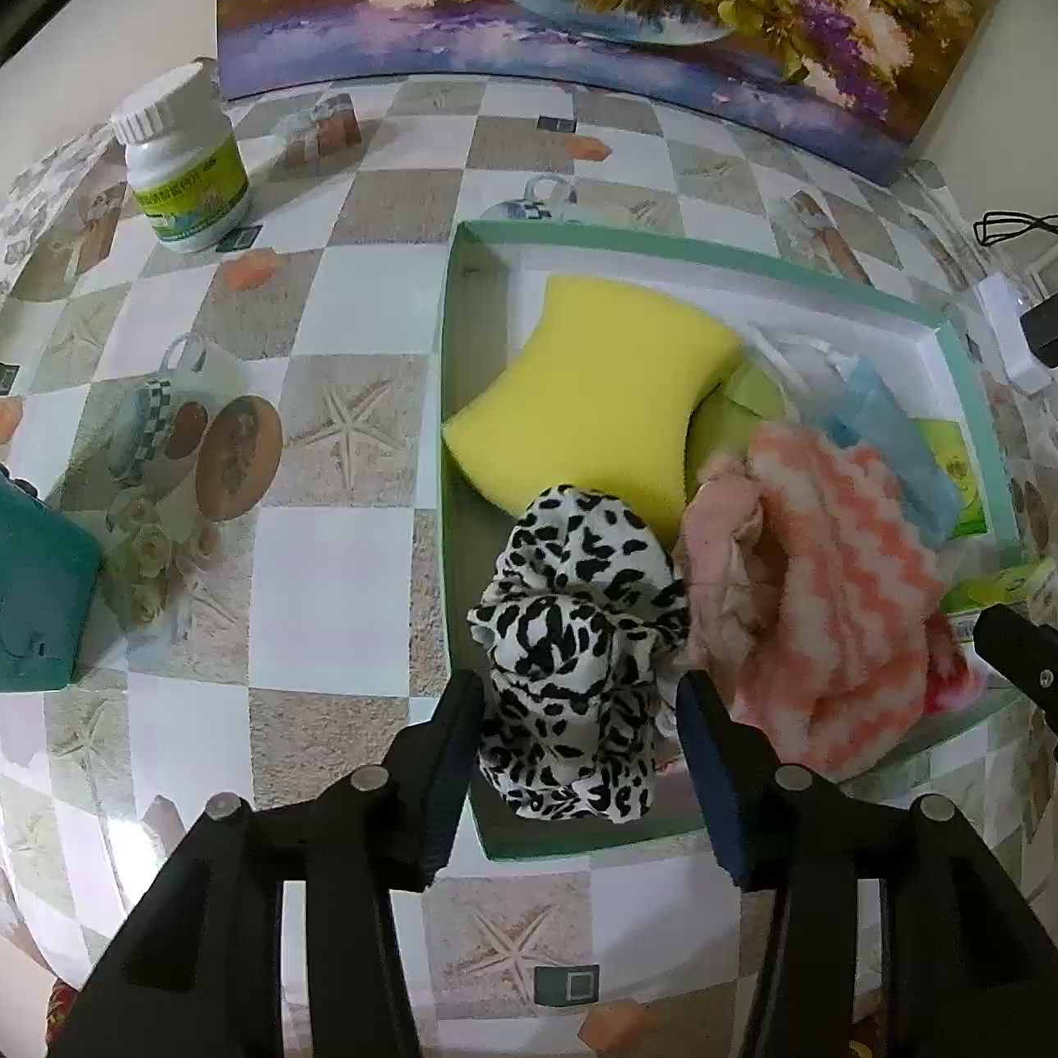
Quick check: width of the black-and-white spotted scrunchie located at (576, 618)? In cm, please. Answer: To grasp the black-and-white spotted scrunchie located at (576, 618), the gripper must open about 4.2 centimetres.
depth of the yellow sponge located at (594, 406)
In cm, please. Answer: Seen from the camera, the yellow sponge located at (594, 406) lies at a depth of 14.7 centimetres.
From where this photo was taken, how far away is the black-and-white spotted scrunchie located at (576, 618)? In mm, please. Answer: The black-and-white spotted scrunchie located at (576, 618) has a depth from the camera of 102 millimetres.
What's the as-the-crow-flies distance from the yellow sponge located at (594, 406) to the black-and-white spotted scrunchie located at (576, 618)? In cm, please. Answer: In the real scene, the yellow sponge located at (594, 406) and the black-and-white spotted scrunchie located at (576, 618) are separated by 7.3 centimetres, point to point.
